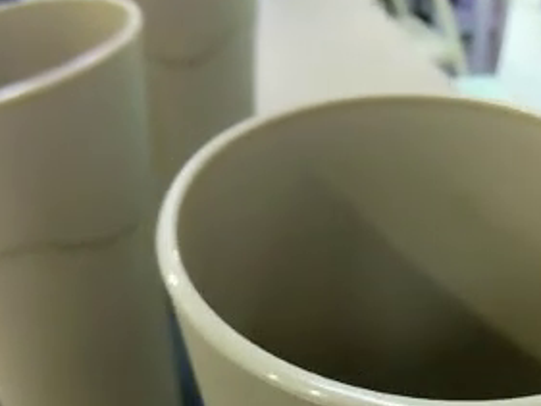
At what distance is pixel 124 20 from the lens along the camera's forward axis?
200mm

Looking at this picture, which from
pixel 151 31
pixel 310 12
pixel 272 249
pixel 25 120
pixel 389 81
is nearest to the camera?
pixel 272 249

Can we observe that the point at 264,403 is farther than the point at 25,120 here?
No

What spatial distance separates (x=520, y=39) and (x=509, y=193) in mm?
626

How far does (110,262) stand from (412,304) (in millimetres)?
95

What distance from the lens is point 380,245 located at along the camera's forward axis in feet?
0.429

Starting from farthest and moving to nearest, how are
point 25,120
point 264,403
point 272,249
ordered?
point 25,120
point 272,249
point 264,403

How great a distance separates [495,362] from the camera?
0.137 metres

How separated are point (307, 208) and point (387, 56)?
0.466m

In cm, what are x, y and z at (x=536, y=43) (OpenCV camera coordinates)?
(26.3, -16.8, 67.0)

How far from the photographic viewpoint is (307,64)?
55.6cm

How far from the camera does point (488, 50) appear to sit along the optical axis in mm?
2350

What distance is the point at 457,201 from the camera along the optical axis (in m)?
0.126

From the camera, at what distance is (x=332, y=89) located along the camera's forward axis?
51.5 centimetres

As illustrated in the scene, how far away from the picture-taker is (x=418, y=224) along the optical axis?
0.129 metres

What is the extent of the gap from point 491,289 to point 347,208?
0.109 feet

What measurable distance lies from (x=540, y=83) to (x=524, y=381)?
0.618 m

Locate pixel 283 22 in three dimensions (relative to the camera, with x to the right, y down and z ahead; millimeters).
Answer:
(9, -169, 648)

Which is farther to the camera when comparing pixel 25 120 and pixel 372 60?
pixel 372 60

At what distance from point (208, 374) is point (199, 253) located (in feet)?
0.077

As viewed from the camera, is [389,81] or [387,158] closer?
[387,158]

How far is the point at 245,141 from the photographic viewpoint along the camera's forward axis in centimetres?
11.0

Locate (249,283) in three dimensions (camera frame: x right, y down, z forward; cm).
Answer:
(-0.4, 1.4, 11.9)
